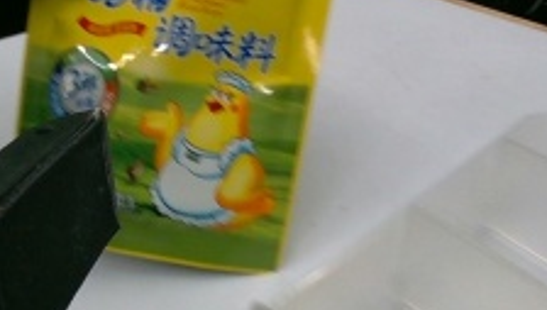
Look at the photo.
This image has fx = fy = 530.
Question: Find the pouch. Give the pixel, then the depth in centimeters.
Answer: (186, 62), 25.6cm

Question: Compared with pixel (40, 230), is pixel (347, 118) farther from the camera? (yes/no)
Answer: yes

